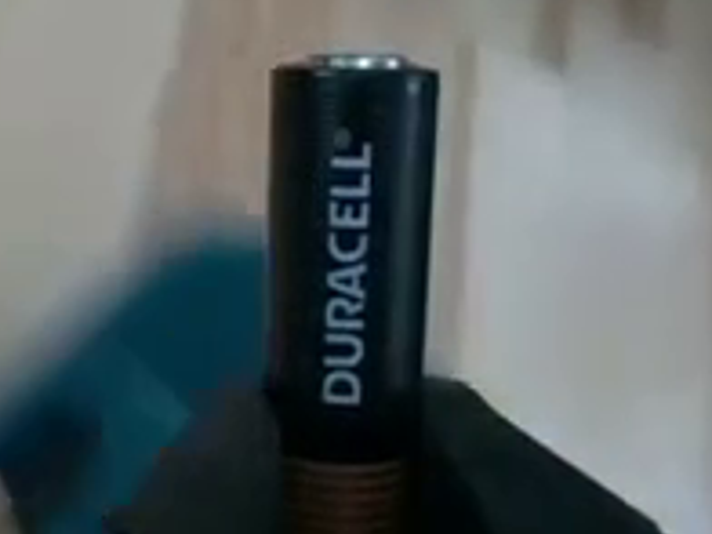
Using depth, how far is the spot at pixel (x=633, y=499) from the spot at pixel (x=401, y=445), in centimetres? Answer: About 30.6 cm
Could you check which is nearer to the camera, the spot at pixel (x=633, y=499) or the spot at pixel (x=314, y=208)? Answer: The spot at pixel (x=314, y=208)
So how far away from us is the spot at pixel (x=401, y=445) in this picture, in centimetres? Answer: About 9.2 cm
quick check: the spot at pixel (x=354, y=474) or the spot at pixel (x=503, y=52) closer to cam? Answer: The spot at pixel (x=354, y=474)
